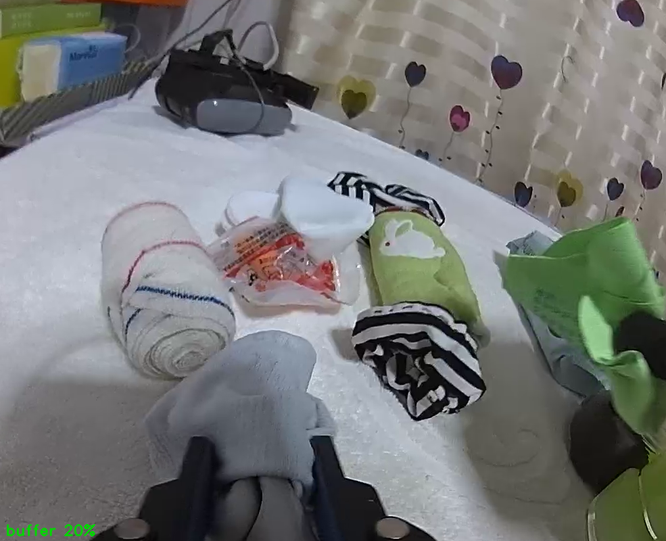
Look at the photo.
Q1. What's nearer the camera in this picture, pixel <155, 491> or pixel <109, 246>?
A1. Pixel <155, 491>.

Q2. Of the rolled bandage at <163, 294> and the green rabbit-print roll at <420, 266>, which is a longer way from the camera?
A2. The green rabbit-print roll.

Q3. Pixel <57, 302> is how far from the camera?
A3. 158 mm.

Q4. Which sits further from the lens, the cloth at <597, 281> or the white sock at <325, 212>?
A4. The white sock.

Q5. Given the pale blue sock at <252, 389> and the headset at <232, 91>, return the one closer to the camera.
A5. The pale blue sock.

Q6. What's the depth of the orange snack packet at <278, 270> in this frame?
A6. 202 mm.

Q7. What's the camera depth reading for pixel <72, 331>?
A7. 149 mm.

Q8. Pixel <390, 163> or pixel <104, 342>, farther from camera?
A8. Pixel <390, 163>.

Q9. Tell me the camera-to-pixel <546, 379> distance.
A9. 256 mm.

